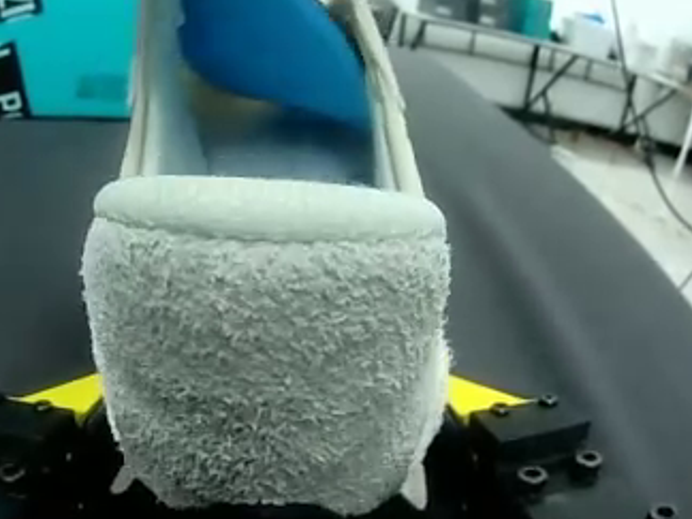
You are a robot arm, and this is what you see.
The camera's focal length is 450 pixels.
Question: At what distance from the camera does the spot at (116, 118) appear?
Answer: About 0.35 metres

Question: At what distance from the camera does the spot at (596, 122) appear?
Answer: About 3.38 metres

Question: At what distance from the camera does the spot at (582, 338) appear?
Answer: About 0.20 metres

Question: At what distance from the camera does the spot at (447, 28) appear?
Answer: About 2.89 metres

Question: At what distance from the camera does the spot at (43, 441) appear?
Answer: About 0.06 metres

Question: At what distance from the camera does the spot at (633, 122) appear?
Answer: About 3.36 metres

